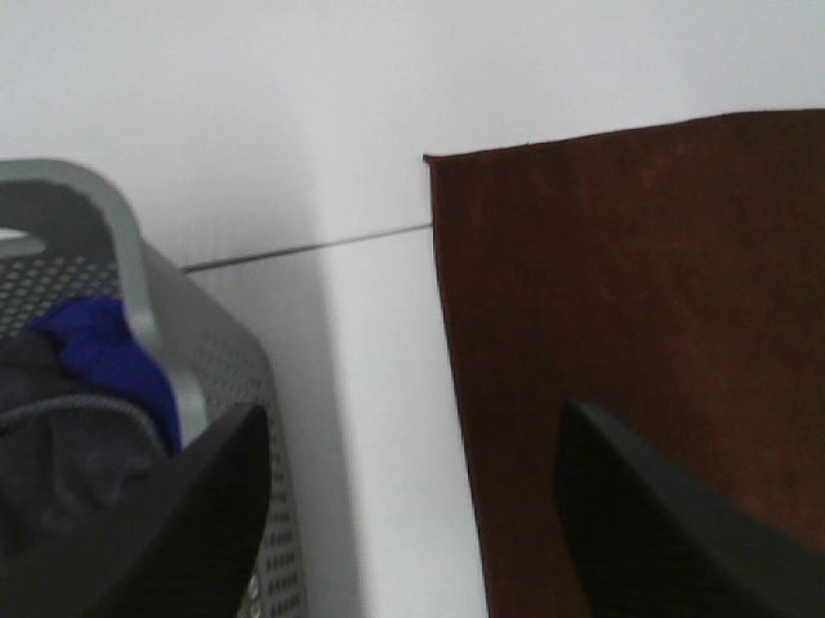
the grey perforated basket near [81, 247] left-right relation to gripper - Left.
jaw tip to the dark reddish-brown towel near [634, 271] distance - 31.8 cm.
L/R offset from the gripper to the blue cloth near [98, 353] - 16.9 cm left.
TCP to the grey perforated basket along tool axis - 19.0 cm.
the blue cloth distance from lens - 35.5 cm.
